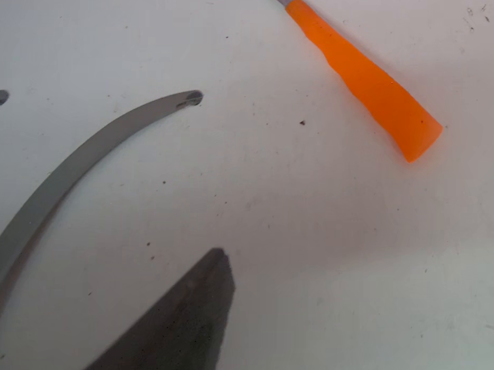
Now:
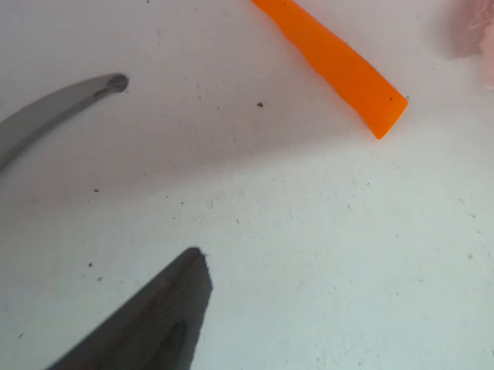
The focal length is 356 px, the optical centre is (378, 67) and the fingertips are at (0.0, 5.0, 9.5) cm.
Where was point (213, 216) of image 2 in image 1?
[249, 217]
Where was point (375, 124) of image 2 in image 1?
[406, 148]
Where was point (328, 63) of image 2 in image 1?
[363, 86]
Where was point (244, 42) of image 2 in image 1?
[295, 69]
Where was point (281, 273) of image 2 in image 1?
[303, 285]
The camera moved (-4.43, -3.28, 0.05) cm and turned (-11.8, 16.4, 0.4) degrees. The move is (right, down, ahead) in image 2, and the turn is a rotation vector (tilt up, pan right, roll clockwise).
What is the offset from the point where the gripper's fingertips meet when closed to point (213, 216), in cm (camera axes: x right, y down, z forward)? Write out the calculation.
Same point in image 1: (249, 217)
Lens distortion: small
With the camera's turn undone = (249, 217) rotated by (11.8, -16.4, -0.4) degrees = (132, 154)
Shift in x = 132 - 213 = -81 px
Pixels from centre = 132 - 378 = -246 px
Depth = (focal length * move right - pixels from centre * move ahead) / shift = (356 * (-4.43) - (-246) * 0.05) / (-81) = (-1577.08 - (-12.3)) / (-81) = -1564.78 / (-81) = 19.3 cm
Right of the camera ≈ -9.0 cm
Down from the camera ≈ 7.6 cm
From the fingertips = (right, down, depth) - fingertips = (-9.0, 7.6, 19.3) - (0.0, 5.0, 9.5) = (-9.0, 2.6, 9.8) cm
Between the fingers? no
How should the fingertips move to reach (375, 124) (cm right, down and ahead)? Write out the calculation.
Same point in image 1: (406, 148)
Lens distortion: small
With the camera's turn undone = (406, 148) rotated by (11.8, -16.4, -0.4) degrees = (303, 74)
Shift in x = 303 - 375 = -72 px
Pixels from centre = 303 - 378 = -75 px
Depth = (focal length * move right - pixels from centre * move ahead) / shift = (356 * (-4.43) - (-75) * 0.05) / (-72) = (-1577.08 - (-3.75)) / (-72) = -1573.33 / (-72) = 21.9 cm
Right of the camera ≈ -0.2 cm
Down from the camera ≈ 3.3 cm
From the fingertips = (right, down, depth) - fingertips = (-0.2, 3.3, 21.9) - (0.0, 5.0, 9.5) = (-0.2, -1.7, 12.4) cm
Between the fingers? no
